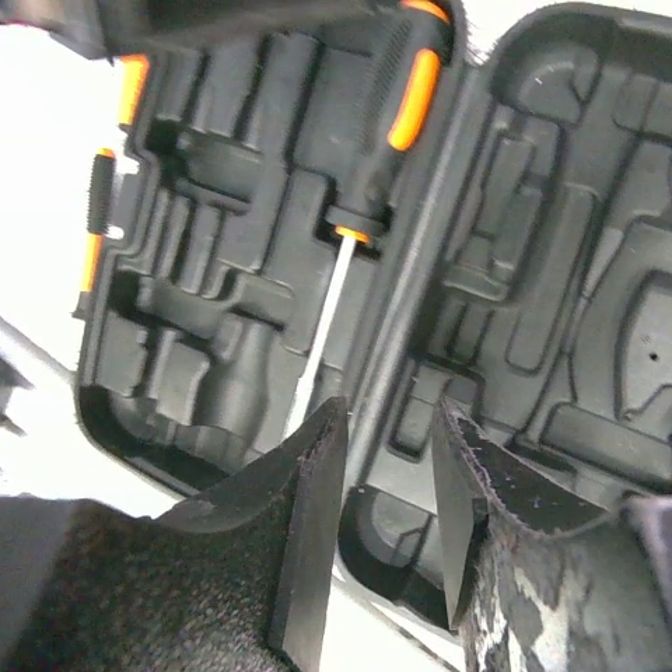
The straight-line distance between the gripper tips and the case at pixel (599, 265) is 11.4 cm.
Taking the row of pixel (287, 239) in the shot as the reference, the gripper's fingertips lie below it.
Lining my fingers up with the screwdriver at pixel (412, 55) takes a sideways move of 0.8 cm to the right.
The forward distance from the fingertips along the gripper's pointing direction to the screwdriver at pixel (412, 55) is 14.2 cm.
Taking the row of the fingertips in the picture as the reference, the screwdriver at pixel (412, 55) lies above it.
